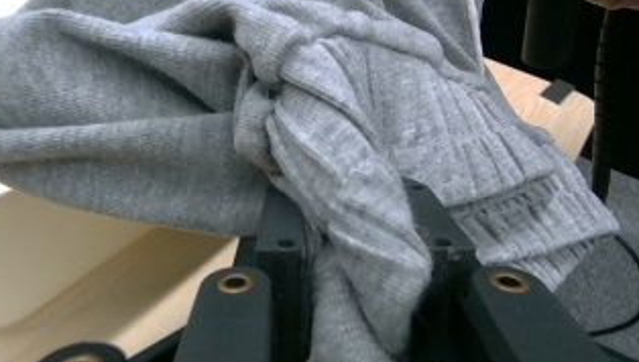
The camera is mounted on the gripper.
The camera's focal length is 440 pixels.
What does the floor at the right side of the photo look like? It is a grey, carpet-like floor.
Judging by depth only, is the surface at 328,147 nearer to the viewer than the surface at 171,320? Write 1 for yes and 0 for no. 1
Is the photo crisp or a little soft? A little soft
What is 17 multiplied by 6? It is 102
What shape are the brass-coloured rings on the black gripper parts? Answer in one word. Round
